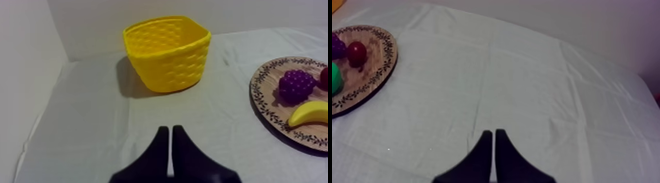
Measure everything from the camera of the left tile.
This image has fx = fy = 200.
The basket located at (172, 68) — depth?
40.8 centimetres
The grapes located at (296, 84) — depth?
33.8 centimetres
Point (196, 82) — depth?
47.0 centimetres
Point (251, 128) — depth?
34.1 centimetres
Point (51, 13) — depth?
57.8 centimetres
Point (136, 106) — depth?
44.6 centimetres
